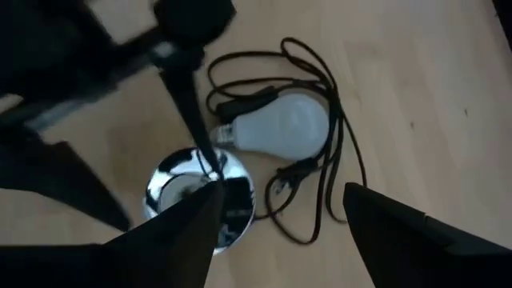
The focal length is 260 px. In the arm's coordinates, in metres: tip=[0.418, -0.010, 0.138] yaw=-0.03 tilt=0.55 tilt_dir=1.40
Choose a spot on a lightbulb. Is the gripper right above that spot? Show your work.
Lightbulb: at (284, 126)
Going straight down, the gripper lands at: (255, 192)
Error right in the image ~ 0.027 m
Error up in the image ~ 0.063 m
Image right, in the arm's axes = (cos(yaw), sin(yaw)) = (cos(-0.03), sin(-0.03)) = (1.000, -0.030)
Image up, in the arm's axes = (-sin(yaw), cos(yaw)) = (0.030, 1.000)
Move = error right * image right + error up * image up = 0.027 * (1.000, -0.030) + 0.063 * (0.030, 1.000) = (0.029, 0.062) m
Goal = tip + move = (0.418, -0.010) + (0.029, 0.062) = (0.447, 0.052) m
Length of the move = sqrt(0.029**2 + 0.062**2) = 0.068 m
Lined up (within 0.02 m)? 0.068 >= 0.02, so no
